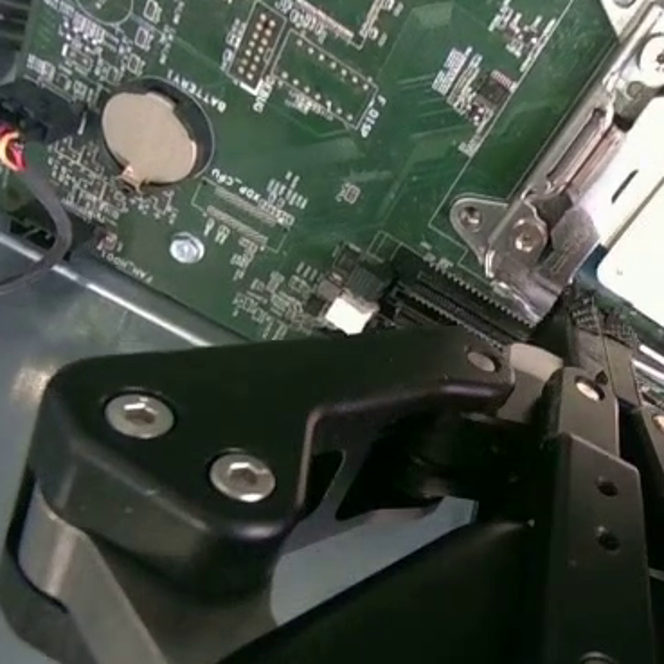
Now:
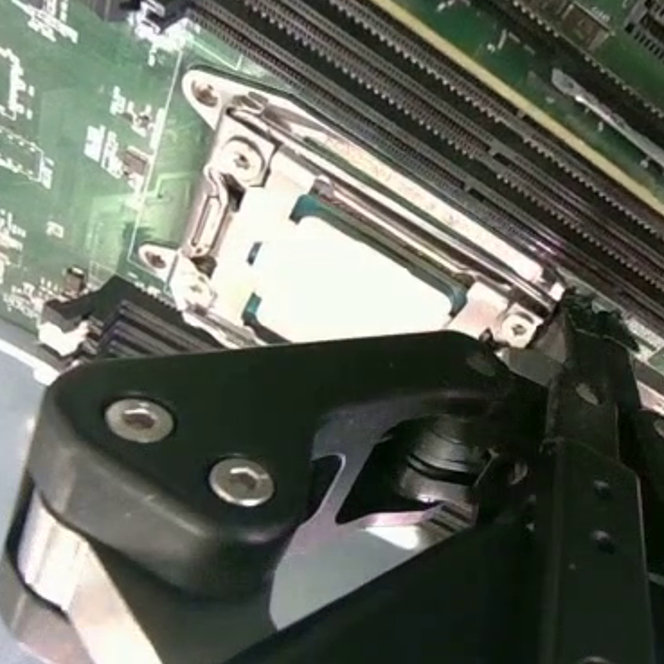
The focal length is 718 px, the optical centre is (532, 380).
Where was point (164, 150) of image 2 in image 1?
[536, 72]
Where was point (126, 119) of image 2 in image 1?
[505, 36]
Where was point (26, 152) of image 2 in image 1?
[356, 90]
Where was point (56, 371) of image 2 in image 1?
hidden
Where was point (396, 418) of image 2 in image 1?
on the gripper
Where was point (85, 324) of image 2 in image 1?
[375, 301]
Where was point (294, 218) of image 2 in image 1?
out of view
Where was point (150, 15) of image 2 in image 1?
out of view
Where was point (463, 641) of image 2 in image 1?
on the gripper
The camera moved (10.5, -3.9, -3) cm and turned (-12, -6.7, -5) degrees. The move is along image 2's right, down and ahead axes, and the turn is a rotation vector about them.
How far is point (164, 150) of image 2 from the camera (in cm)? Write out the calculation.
Match in image 1: (536, 72)
Lens distortion: small
With the camera's turn undone = (536, 72) rotated by (12, 6.7, 5) degrees = (664, -126)
Parallax in x = 664 − 164 = 500 px
Pixels from centre = 664 − 532 = 132 px
Depth = (focal length × move right − pixels from centre × move ahead) / parallax = (718 × 10.5 − 132 × (-3)) / 500 = (7539 − (-396)) / 500 = 7935 / 500 = 15.9 cm
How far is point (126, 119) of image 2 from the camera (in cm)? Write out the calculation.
Match in image 1: (505, 36)
Lens distortion: small
With the camera's turn undone = (505, 36) rotated by (12, 6.7, 5) degrees = (633, -173)
Parallax in x = 633 − 126 = 507 px
Pixels from centre = 633 − 532 = 101 px
Depth = (focal length × move right − pixels from centre × move ahead) / parallax = (718 × 10.5 − 101 × (-3)) / 507 = (7539 − (-303)) / 507 = 7842 / 507 = 15.5 cm
